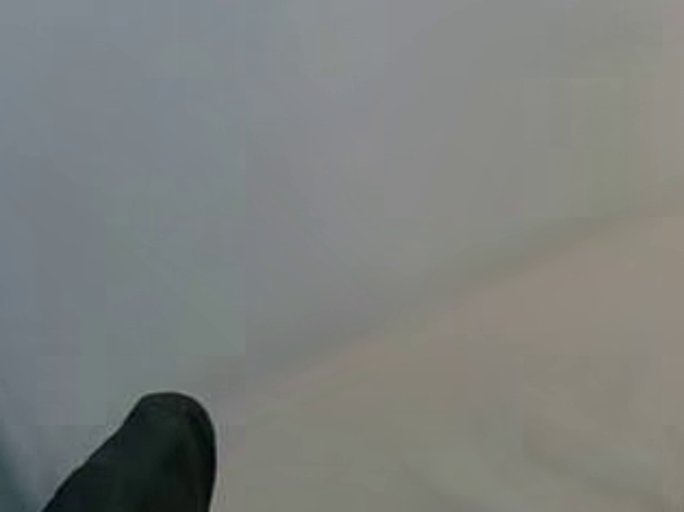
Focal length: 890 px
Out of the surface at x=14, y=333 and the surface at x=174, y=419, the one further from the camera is the surface at x=14, y=333.
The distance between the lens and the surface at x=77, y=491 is 8 cm.
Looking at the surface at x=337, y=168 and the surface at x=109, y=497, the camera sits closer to the surface at x=109, y=497.
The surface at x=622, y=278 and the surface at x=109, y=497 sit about 84 cm from each other.
